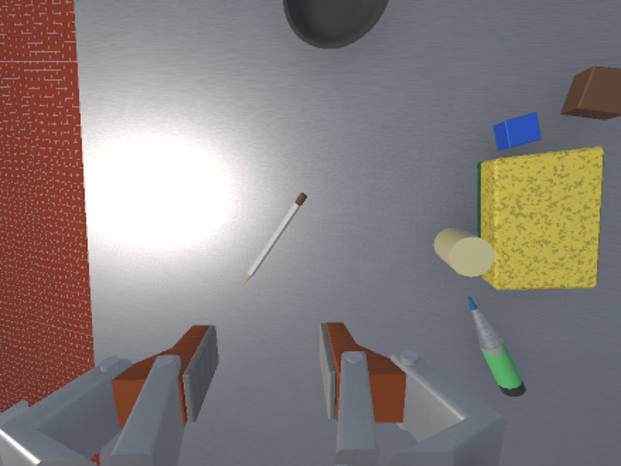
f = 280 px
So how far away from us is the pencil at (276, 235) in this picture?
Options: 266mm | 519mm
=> 266mm
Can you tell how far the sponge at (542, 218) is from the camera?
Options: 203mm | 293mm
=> 203mm
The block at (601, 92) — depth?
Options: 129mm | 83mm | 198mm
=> 198mm
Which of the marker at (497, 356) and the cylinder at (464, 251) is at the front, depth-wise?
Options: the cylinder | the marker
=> the cylinder
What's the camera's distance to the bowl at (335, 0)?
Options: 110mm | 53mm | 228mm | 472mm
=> 228mm
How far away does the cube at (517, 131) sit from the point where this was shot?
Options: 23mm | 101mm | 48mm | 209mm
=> 209mm
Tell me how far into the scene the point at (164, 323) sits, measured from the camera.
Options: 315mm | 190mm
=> 315mm
